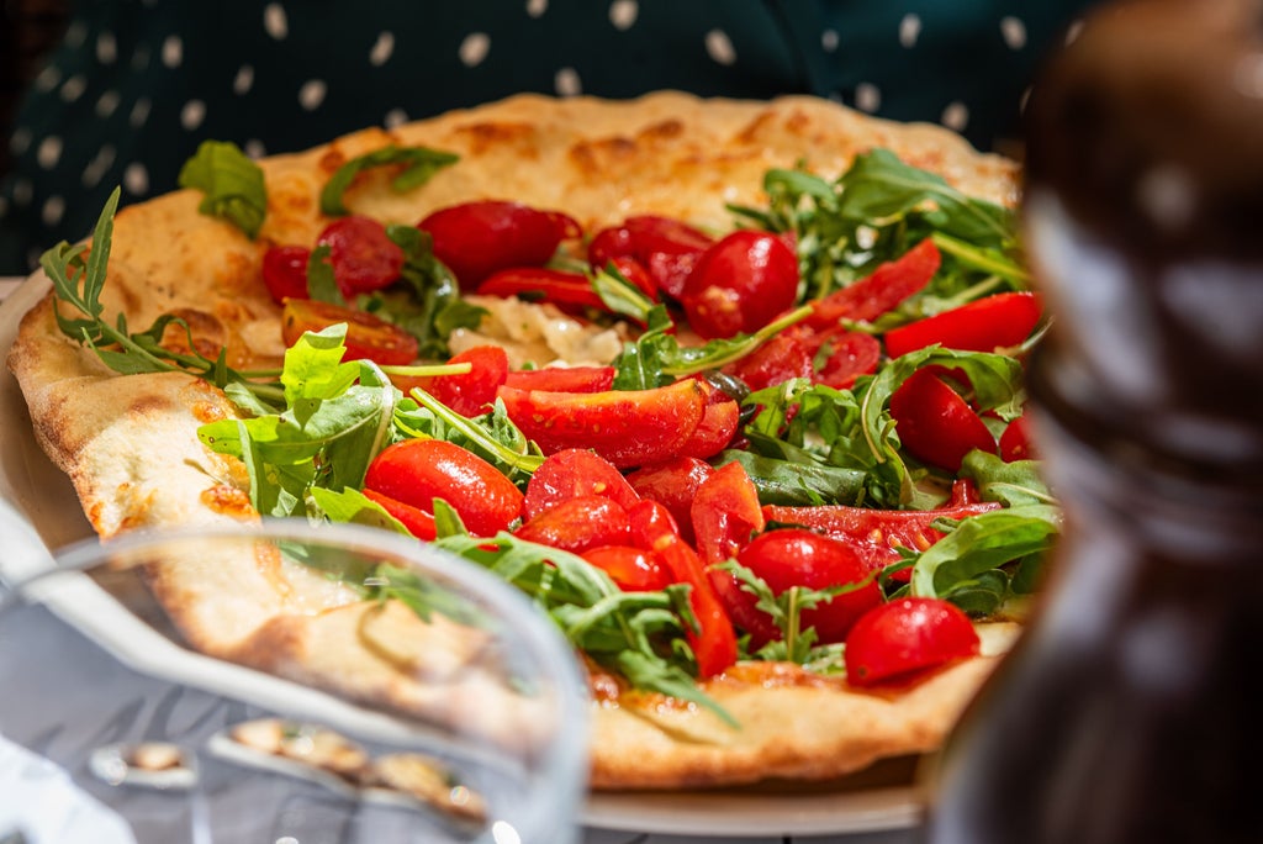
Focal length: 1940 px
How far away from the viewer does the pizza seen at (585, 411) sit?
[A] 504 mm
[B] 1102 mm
A

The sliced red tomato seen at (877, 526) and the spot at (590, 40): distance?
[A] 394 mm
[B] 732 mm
A

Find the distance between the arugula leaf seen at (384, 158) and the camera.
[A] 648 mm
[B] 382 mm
A

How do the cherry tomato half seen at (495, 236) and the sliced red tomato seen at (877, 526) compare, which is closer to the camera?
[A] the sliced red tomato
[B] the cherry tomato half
A

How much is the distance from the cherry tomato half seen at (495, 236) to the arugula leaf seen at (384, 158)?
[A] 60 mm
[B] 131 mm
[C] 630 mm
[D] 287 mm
A

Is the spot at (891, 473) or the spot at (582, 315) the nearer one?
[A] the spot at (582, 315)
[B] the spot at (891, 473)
B

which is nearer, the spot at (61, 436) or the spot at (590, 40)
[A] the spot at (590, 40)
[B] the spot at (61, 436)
B

